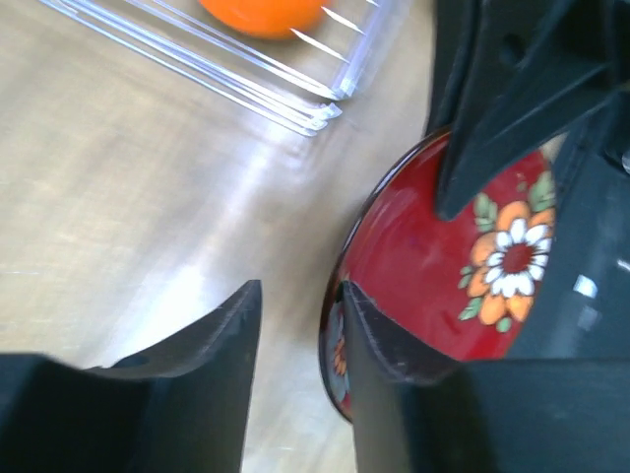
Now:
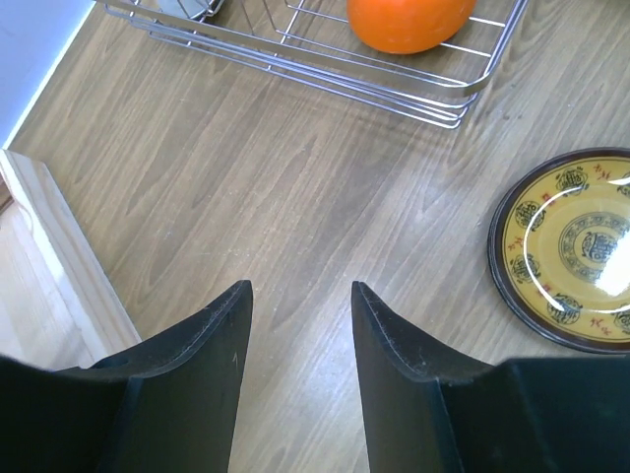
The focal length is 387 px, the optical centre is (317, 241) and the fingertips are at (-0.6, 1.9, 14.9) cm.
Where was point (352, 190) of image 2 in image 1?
[181, 192]
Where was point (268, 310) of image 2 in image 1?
[71, 346]
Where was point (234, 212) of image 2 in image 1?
[9, 210]
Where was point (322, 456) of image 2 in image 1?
out of view
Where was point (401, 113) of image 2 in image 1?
[244, 105]
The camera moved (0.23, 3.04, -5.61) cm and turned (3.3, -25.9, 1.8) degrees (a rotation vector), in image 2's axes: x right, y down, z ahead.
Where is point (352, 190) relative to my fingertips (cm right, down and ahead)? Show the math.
In image 1: (181, 192)
Lens distortion: small
With the camera's turn undone = (181, 192) rotated by (-3.3, 25.9, -1.8) degrees = (361, 218)
Parallax in y = 218 - 190 = 28 px
Pixels from centre = 218 - 241 = -23 px
Depth = (focal length · move down - pixels from centre · move ahead) / parallax = (387 · 3.04 - (-23) · (-5.61)) / 28 = (1176.48 - 129.03) / 28 = 1047.45 / 28 = 37.4 cm
Right of the camera = (x - centre x) · depth / focal length = (352 - 317) · 37.4 / 387 = 3.4 cm
Down from the camera = (y - centre y) · depth / focal length = (190 - 241) · 37.4 / 387 = -4.9 cm
Offset = (right, down, depth) - fingertips = (3.4, -4.9, 37.4) - (-0.6, 1.9, 14.9) = (4.0, -6.8, 22.5) cm
Would the fingertips close on that exact spot? no
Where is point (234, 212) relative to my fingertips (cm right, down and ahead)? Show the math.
In image 1: (9, 210)
Lens distortion: small
With the camera's turn undone = (9, 210) rotated by (-3.3, 25.9, -1.8) degrees = (230, 242)
Parallax in y = 242 - 212 = 30 px
Pixels from centre = 242 - 241 = 1 px
Depth = (focal length · move down - pixels from centre · move ahead) / parallax = (387 · 3.04 - 1 · (-5.61)) / 30 = (1176.48 - (-5.61)) / 30 = 1182.09 / 30 = 39.4 cm
Right of the camera = (x - centre x) · depth / focal length = (234 - 317) · 39.4 / 387 = -8.5 cm
Down from the camera = (y - centre y) · depth / focal length = (212 - 241) · 39.4 / 387 = -3.0 cm
Offset = (right, down, depth) - fingertips = (-8.5, -3.0, 39.4) - (-0.6, 1.9, 14.9) = (-7.9, -4.9, 24.5) cm
Would the fingertips close on that exact spot? no
